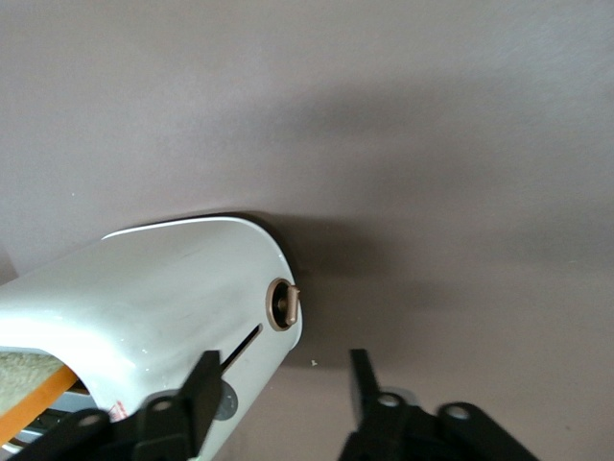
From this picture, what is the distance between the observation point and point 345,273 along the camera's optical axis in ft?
0.991

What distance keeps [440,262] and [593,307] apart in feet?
0.323

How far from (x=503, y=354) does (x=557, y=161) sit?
144mm

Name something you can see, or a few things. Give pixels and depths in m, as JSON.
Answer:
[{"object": "toaster button", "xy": [286, 304], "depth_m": 0.282}]

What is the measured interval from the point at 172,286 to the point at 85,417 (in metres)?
0.123

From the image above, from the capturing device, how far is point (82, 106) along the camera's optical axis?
0.350 meters

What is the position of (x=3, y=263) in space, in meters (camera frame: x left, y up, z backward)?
(0.417, -0.044, -0.496)

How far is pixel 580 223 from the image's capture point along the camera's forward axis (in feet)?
0.741

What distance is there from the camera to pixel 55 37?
1.098 ft

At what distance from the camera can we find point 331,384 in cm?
34.8

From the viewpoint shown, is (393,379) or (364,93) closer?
(364,93)

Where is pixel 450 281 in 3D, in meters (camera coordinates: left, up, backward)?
(-0.102, -0.037, -0.271)

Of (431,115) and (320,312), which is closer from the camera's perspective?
(431,115)

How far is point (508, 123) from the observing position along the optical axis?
223 millimetres

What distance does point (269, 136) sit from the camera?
28.7 cm

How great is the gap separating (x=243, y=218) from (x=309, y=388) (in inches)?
7.05

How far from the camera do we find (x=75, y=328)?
191 mm

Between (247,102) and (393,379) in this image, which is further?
(393,379)
